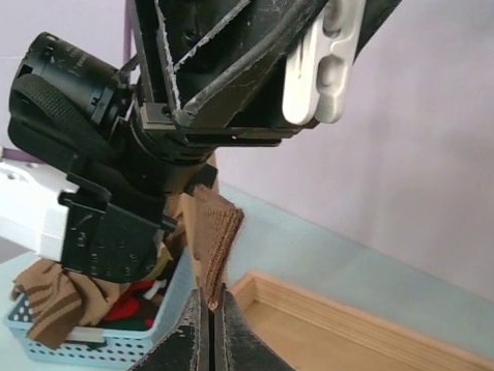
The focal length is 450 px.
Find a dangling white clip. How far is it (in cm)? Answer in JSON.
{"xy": [321, 57], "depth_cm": 14.3}
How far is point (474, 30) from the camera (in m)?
0.53
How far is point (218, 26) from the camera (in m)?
0.16
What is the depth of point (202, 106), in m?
0.17
